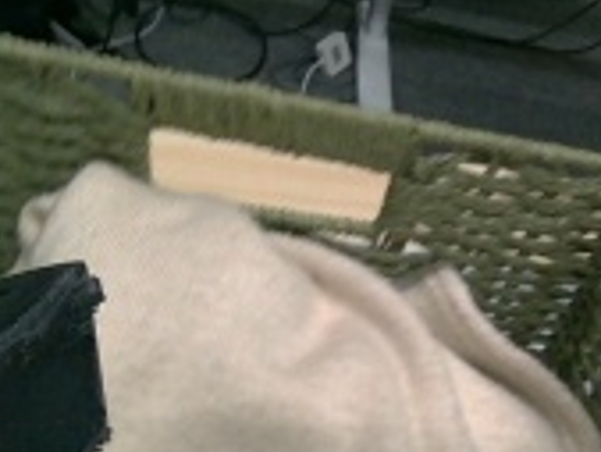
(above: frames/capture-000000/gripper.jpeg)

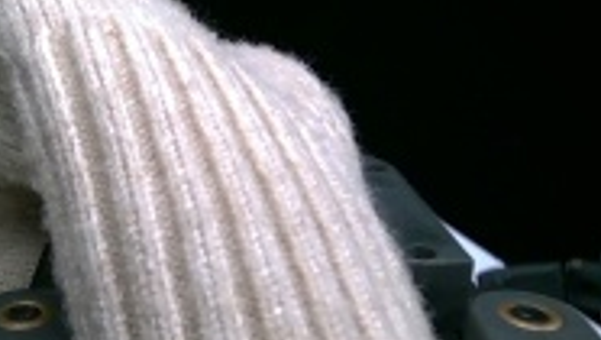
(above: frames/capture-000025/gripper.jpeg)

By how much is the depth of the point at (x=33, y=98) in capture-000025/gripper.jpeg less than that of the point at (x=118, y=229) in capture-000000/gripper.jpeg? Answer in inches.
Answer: 6.1
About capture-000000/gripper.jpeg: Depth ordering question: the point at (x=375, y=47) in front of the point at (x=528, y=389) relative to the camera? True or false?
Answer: False.
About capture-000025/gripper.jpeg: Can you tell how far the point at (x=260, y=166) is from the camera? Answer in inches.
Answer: 2.8
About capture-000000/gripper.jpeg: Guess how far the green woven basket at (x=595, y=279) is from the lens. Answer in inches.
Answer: 10.7
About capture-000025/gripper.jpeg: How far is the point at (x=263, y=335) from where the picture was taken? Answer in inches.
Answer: 2.5
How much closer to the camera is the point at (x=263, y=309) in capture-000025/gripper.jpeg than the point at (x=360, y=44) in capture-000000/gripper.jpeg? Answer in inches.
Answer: 61.8
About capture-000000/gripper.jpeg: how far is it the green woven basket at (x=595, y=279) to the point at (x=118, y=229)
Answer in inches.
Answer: 6.5
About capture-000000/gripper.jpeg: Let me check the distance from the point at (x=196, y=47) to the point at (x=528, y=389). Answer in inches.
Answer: 56.0
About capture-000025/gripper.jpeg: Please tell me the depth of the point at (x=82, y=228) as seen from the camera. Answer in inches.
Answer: 2.6
